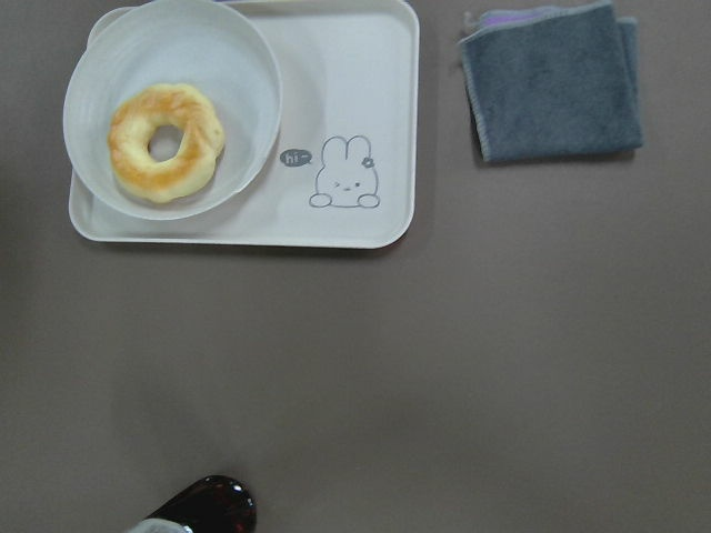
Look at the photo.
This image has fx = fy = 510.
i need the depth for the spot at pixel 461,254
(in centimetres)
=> 41.5 centimetres
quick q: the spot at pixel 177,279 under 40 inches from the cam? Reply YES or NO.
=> YES
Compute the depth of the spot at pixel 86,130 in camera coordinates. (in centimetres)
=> 46.3 centimetres
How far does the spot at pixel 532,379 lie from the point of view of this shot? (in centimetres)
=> 39.5 centimetres
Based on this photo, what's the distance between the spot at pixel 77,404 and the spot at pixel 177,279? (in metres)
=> 0.140 metres
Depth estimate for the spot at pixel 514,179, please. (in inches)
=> 16.4 inches
